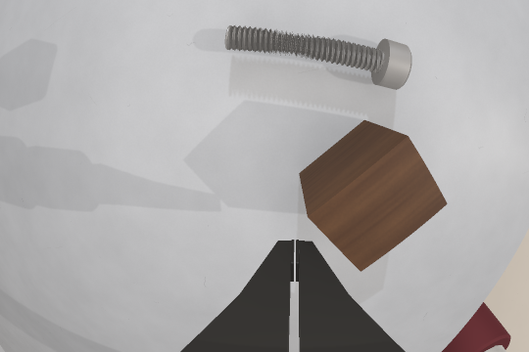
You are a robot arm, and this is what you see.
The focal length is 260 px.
gripper-frame offset to the block (millimeters)? Don't use digits.
right twenty-six millimetres, up thirty millimetres, back twelve millimetres
Vertical misalignment, gripper frame, to point [33, 253]: how much and which way (millimeters)? Don't use digits.
down fifty-two millimetres
In which direction and by how much should the end effector translate sideways to align with the bolt (millimeters)? Don't use digits.
right thirty-seven millimetres
How much up or down, in gripper terms, separates the jaws' aim from the bolt (millimeters)? Don't use digits.
up seventy-nine millimetres
Tell me the sideways offset of point [481, 293] relative to the end effector. Measure in millimeters. Don't use digits.
right one hundred seventy millimetres
From the wrist camera, does point [33, 253] show up left or right of the gripper?
left
If we only count the gripper's forward direction, how far is the bolt from the fingertips (millimeters)? Don't use digits.
twenty-two millimetres
